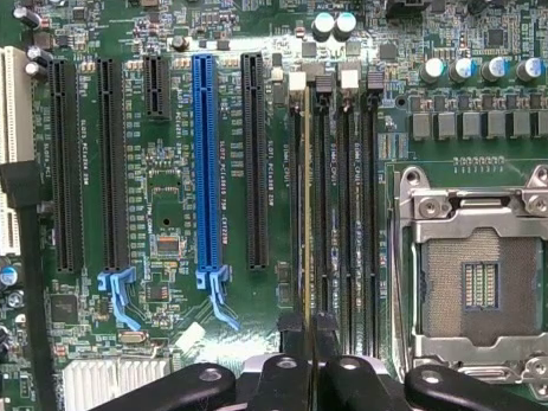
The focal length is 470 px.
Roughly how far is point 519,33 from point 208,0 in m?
0.134

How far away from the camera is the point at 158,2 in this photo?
0.644 feet

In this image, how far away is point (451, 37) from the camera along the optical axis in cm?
19.5

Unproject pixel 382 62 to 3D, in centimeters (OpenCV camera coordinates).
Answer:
(4.7, -6.1, 19.7)

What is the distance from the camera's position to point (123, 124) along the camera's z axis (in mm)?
200

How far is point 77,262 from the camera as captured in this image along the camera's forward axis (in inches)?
7.94

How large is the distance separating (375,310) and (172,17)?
0.506ft

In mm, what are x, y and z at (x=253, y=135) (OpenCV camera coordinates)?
(-9, -30, 197)

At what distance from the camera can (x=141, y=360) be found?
0.206 metres

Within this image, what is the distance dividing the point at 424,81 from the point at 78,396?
7.89 inches

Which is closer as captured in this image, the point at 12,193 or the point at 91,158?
the point at 12,193

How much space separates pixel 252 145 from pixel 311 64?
4.2cm

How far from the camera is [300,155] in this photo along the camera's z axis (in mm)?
199

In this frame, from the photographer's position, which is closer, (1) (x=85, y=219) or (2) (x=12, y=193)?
(2) (x=12, y=193)

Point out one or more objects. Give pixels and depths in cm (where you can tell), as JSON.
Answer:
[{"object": "ram", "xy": [305, 217]}, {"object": "processor socket", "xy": [481, 280], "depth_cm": 20.1}]

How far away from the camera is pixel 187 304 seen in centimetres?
20.7

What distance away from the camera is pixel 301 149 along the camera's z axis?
0.648 ft
